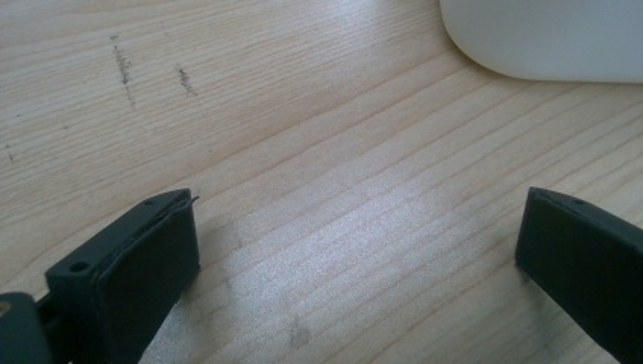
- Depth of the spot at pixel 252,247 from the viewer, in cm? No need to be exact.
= 10
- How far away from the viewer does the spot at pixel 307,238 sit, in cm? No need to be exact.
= 10
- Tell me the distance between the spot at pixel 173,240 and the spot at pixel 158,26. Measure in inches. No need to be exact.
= 4
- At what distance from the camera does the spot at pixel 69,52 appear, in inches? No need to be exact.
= 5
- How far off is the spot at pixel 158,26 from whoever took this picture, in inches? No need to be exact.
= 6
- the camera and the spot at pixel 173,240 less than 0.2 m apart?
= Yes
